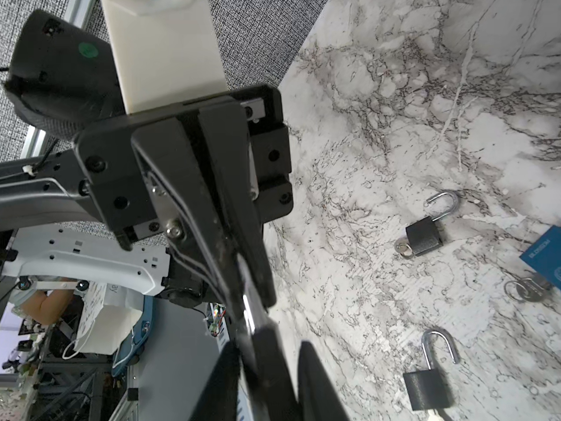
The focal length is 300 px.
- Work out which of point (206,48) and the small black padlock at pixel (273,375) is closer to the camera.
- The small black padlock at pixel (273,375)
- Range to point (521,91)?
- Approx. 28.7 cm
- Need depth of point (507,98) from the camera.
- Approx. 29.4 cm
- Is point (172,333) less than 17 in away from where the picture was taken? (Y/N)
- N
